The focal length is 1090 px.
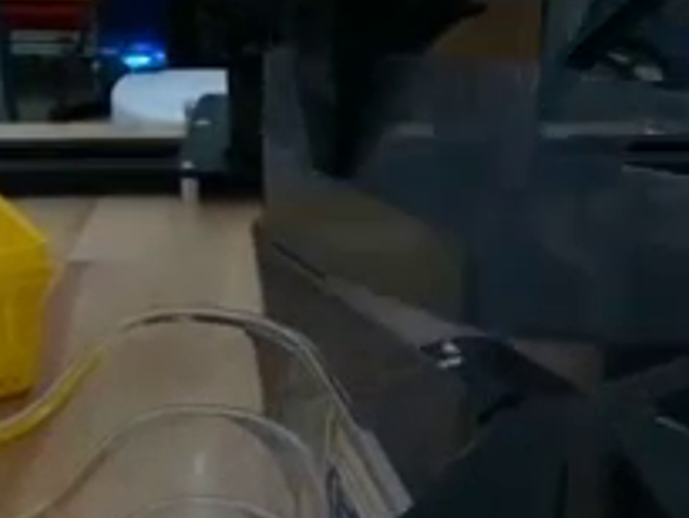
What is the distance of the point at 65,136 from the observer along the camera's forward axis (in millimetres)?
843

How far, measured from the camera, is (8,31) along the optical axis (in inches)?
98.60

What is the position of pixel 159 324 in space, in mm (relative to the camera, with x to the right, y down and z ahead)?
(-93, 34, 579)

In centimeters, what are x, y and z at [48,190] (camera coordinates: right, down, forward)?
(-19.9, -4.7, 78.0)

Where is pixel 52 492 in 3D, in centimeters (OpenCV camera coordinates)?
(-11.1, 9.0, 43.8)

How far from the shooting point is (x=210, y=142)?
31.26 inches

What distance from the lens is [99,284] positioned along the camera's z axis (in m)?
0.631

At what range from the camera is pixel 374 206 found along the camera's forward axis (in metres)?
0.374

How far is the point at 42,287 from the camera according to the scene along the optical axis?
489 millimetres

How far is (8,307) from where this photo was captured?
0.485 metres

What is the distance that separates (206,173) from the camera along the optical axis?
76.9cm

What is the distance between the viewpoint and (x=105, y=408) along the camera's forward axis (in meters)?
0.498
